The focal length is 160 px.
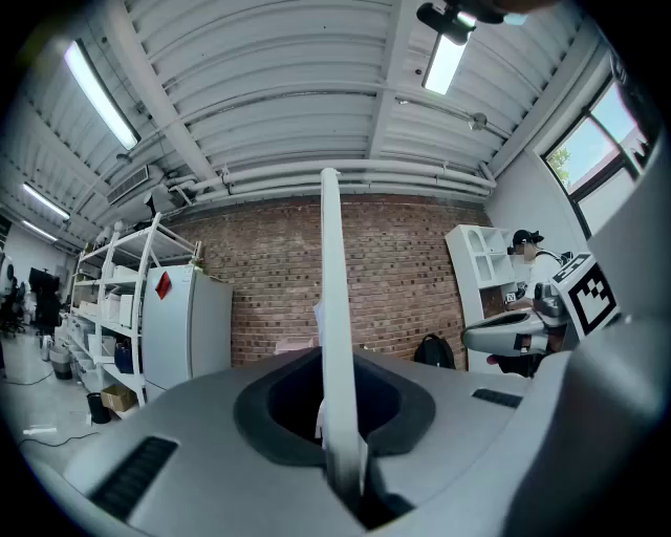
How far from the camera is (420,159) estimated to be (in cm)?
165.0

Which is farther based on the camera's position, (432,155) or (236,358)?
(432,155)

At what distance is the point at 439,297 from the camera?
1.429 meters

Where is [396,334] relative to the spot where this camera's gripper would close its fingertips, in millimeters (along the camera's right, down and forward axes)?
(554, 553, 1205)

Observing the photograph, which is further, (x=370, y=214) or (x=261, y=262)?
(x=370, y=214)

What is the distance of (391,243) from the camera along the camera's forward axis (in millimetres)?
1595

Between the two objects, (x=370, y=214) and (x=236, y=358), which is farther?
(x=370, y=214)

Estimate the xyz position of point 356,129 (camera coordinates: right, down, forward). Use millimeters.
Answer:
(236, -1456, 1351)

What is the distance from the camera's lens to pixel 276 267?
4.848 feet

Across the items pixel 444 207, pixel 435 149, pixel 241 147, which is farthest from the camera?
pixel 444 207

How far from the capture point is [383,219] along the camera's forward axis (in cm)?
168.7

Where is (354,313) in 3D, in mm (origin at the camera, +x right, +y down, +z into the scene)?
(180, 409, 1368)

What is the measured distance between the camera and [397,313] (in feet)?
4.513

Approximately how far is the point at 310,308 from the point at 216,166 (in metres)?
2.054

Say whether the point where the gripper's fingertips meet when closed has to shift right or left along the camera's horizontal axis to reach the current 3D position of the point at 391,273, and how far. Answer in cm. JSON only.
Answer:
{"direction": "right", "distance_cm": 54.9}

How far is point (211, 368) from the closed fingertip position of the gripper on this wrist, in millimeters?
1370

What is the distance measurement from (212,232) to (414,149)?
2.640 meters

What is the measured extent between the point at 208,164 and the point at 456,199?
3.323m

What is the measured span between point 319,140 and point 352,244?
3.996ft

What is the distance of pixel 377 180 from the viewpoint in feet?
5.166

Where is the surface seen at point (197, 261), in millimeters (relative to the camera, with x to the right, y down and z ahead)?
(-1067, -43, 1007)

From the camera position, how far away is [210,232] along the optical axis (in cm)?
159.1

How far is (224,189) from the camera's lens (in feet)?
4.733

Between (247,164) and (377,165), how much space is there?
1511mm

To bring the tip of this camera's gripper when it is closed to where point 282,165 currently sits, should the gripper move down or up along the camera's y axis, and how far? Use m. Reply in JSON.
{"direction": "up", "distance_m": 1.036}

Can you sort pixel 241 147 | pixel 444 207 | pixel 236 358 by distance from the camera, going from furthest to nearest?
pixel 444 207 → pixel 241 147 → pixel 236 358

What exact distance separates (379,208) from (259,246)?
139.0 cm
